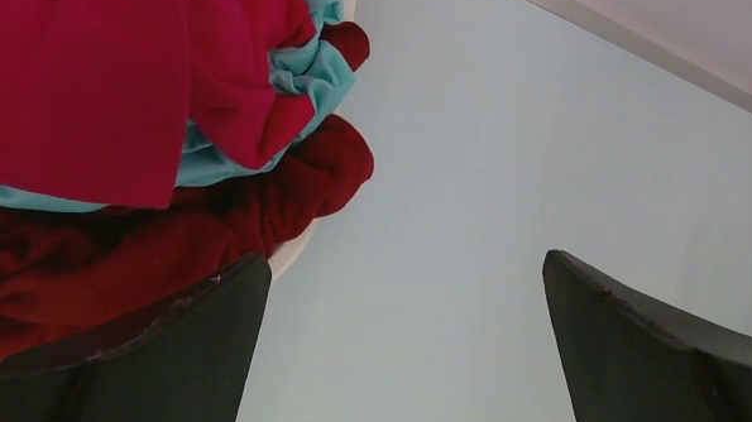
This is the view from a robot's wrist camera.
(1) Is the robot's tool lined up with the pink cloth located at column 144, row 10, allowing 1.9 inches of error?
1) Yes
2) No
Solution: 2
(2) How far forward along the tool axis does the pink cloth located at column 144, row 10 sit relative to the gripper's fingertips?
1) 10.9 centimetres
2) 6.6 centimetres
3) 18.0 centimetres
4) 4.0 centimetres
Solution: 2
